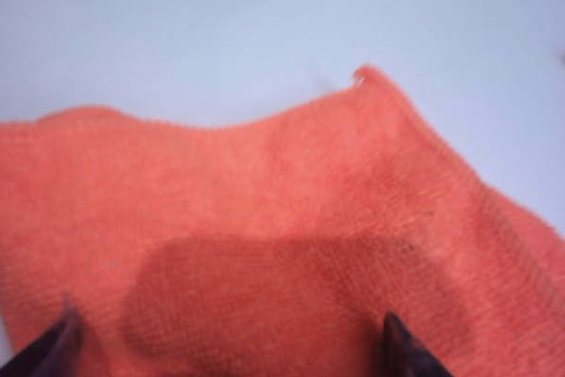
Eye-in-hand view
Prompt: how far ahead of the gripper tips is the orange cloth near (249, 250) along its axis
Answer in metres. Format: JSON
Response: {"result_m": 0.028}

